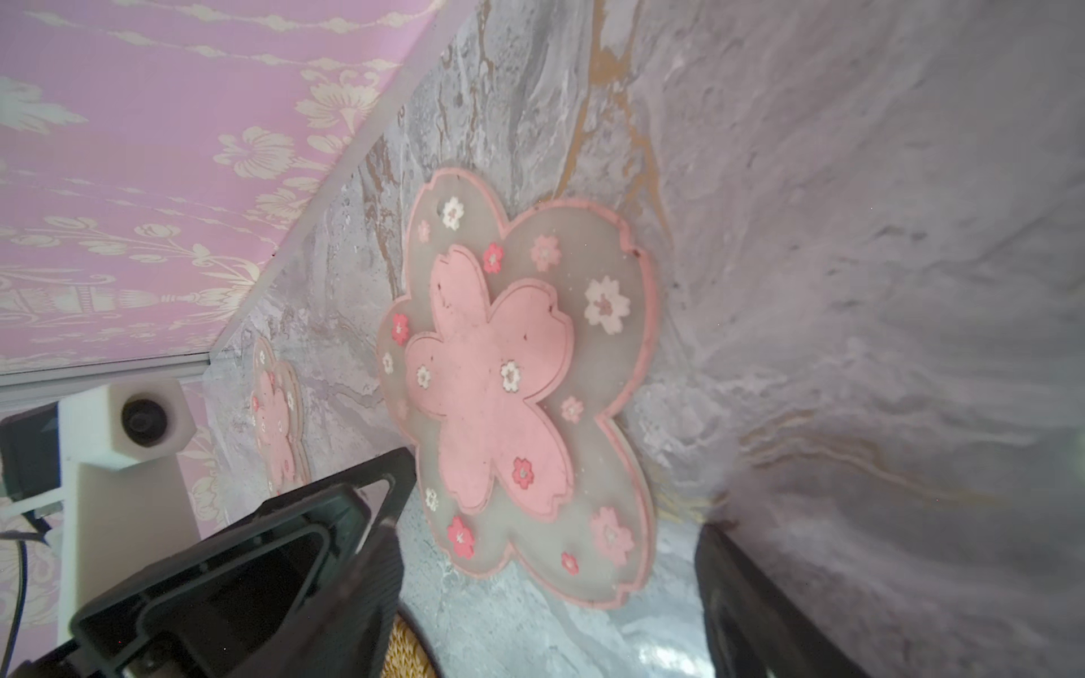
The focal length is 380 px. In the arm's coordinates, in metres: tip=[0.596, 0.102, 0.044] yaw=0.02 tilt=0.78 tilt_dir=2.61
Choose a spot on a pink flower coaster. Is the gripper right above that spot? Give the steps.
Pink flower coaster: pixel (517, 335)
Spot straight below the gripper: (603, 505)
Error right in the image ≈ -0.034 m
Error up in the image ≈ 0.047 m
Image right, in the arm's axes = (cos(yaw), sin(yaw)) = (cos(0.02), sin(0.02)) = (1.000, 0.020)
Image up, in the arm's axes = (-sin(yaw), cos(yaw)) = (-0.020, 1.000)
Move = error right × image right + error up × image up = -0.034 × (1.000, 0.020) + 0.047 × (-0.020, 1.000) = (-0.035, 0.046) m
Target = tip + move = (0.596, 0.102) + (-0.035, 0.046) = (0.561, 0.148) m
Length of the move = √((-0.035)² + 0.046²) = 0.058 m
Lined up (within 0.02 m)? 0.058 ≥ 0.02, so no
